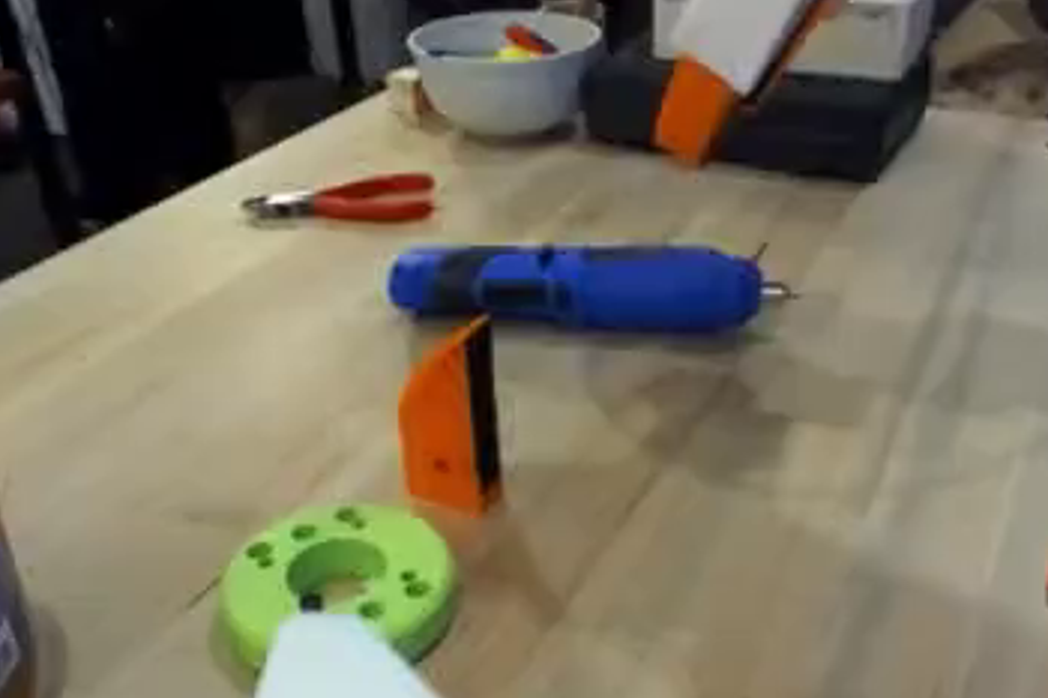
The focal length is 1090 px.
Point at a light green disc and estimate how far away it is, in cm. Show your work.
Location: (357, 558)
Edge pixels: (223, 596), (455, 575)
Apparent size = sqrt((455 - 223)^2 + (596 - 575)^2) = 233 px
Physical size ≈ 8.6 cm
Distance from the camera = focal length * physical size / apparent size = 1090 * 8.6 / 233 = 40.2 cm
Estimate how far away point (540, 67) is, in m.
0.803
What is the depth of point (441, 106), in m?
0.848
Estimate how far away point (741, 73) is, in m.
0.368
